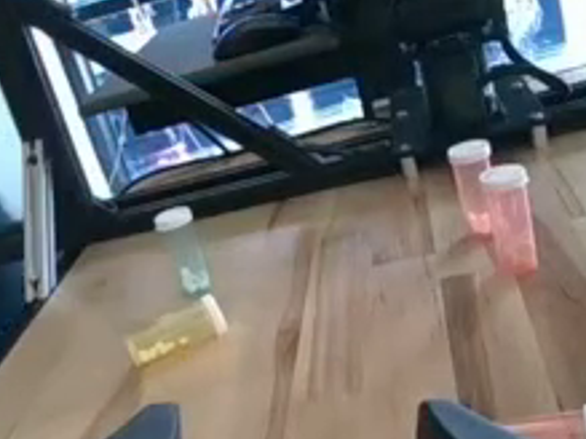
Distance of the spot at (140,180) from the lens? (Unit: centimetres)
approx. 83.8 cm
Can you tell how far the spot at (193,137) is from the camera? (Unit: centimetres)
approx. 82.0 cm
How far is the spot at (52,295) from the spot at (373,279)? (Unit: centimetres)
approx. 28.2 cm
How much farther off is the spot at (389,212) than the spot at (373,279)? (Unit: centimetres)
approx. 9.8 cm
depth from camera for the spot at (52,295)
(Unit: centimetres)
approx. 69.9 cm
If you measured straight from the spot at (389,212) to the spot at (199,228) with a ruler, what would you get? (Unit: centimetres)
approx. 17.4 cm
